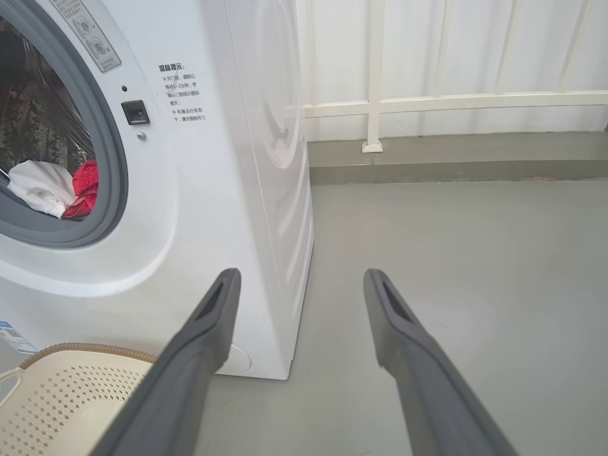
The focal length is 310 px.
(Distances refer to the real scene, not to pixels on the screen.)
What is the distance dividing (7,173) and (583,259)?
118.2cm

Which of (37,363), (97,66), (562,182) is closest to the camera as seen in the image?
(97,66)

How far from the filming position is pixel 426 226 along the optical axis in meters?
0.918

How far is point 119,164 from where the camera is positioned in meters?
0.339

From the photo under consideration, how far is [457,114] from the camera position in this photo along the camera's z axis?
126.2 centimetres

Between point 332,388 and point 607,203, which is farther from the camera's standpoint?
point 607,203

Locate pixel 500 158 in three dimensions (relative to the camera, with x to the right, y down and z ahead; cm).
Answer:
(65.3, -23.0, 107.3)

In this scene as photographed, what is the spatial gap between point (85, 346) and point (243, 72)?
47.9 centimetres

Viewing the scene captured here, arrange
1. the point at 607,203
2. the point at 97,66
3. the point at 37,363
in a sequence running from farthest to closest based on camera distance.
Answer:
the point at 607,203
the point at 37,363
the point at 97,66

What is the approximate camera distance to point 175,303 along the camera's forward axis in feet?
1.410

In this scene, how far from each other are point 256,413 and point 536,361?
0.506 metres

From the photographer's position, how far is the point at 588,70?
1.022 metres

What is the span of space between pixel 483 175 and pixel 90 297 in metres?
1.170

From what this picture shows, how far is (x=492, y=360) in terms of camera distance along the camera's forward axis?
0.551 meters

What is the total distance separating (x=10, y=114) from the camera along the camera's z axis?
59.1 centimetres

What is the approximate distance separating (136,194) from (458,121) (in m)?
1.272

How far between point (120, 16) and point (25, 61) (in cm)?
58.3

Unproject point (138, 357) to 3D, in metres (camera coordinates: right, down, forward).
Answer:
(-0.254, 0.197, 0.447)

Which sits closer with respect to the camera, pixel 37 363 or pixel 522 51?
pixel 37 363

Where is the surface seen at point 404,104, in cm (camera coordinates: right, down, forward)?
(35.7, -44.2, 116.6)

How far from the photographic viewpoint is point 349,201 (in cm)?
107.8

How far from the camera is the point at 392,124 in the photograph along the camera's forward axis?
131.2 cm

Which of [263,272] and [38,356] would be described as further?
[38,356]
